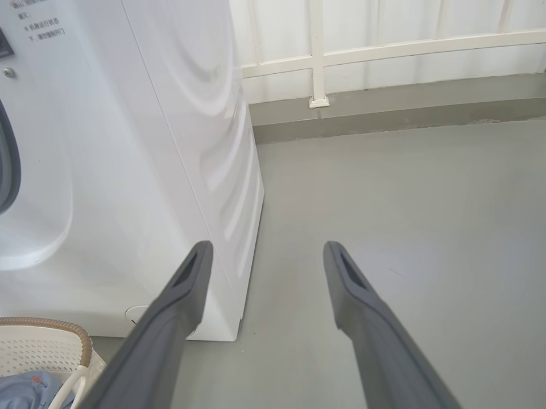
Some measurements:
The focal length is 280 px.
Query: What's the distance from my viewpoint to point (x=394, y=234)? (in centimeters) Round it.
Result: About 58 cm
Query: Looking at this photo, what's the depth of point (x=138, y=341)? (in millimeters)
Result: About 60 mm
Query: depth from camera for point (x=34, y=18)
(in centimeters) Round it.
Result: About 16 cm
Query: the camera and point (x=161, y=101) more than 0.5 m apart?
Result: No
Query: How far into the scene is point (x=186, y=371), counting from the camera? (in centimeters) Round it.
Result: About 42 cm
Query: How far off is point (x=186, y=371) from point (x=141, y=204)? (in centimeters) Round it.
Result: About 31 cm
